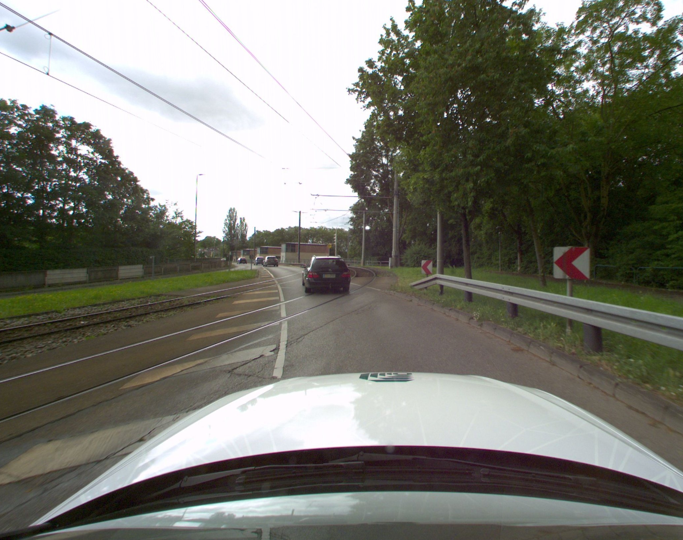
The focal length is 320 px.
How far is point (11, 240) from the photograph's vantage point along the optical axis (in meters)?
20.1

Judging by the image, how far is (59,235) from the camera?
2136cm

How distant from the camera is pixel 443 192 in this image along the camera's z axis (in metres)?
11.9

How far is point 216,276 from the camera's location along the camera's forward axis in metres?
18.9

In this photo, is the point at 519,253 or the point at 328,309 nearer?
the point at 328,309

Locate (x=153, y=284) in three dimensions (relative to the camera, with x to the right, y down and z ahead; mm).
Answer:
(-7581, 553, 14468)

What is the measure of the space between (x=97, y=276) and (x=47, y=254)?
2694 millimetres

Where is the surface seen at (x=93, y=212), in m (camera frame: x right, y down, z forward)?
(-16.47, -3.94, 23.91)

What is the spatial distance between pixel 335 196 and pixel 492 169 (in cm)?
2301

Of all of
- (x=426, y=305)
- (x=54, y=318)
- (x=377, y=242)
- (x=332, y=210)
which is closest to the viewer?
(x=426, y=305)

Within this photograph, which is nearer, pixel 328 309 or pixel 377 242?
pixel 328 309

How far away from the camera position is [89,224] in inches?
916

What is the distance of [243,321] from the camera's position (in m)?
7.85

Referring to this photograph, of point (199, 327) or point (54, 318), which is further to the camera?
point (54, 318)

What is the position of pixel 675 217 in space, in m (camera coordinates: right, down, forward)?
(15.52, -2.35, 12.91)

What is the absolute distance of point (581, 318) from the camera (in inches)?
155

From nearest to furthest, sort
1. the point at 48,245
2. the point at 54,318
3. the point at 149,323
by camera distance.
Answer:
the point at 149,323 → the point at 54,318 → the point at 48,245

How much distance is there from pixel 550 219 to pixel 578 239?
2205 millimetres

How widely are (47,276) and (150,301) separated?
11.6 metres

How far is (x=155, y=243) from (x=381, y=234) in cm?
3170

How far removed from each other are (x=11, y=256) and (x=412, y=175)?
22232 millimetres

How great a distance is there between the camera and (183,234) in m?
34.3

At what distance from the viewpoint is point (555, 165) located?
9496mm
